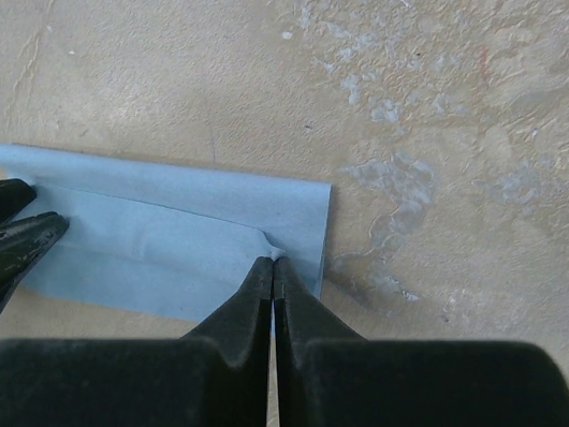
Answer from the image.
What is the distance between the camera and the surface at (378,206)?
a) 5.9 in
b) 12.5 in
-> a
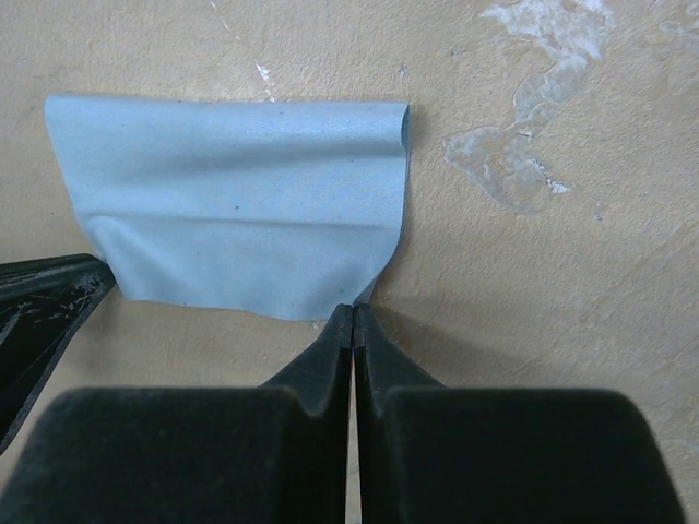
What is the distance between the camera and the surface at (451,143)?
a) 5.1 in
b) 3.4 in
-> a
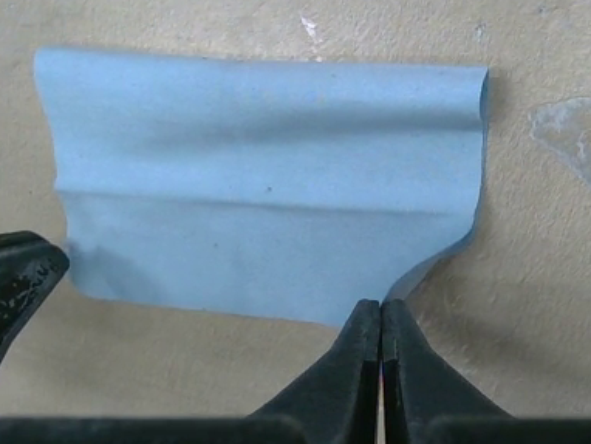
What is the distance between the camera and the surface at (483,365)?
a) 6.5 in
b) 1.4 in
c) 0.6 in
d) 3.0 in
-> a
